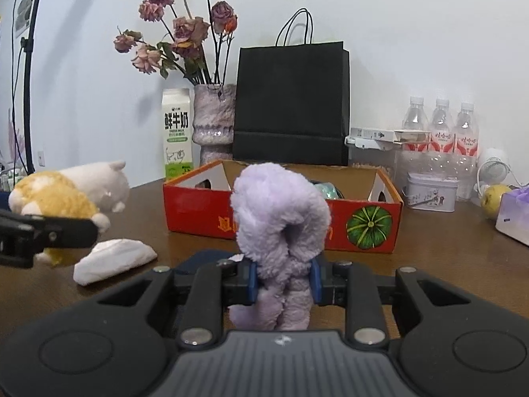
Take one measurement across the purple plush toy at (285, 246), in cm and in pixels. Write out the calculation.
True size ≈ 3.3 cm
Edge pixels: (239, 246), (323, 247)
Size in the image = √((323 - 239)² + (247 - 246)²) = 84 px
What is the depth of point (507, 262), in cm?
30.9
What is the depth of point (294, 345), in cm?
5.4
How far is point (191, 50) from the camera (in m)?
0.59
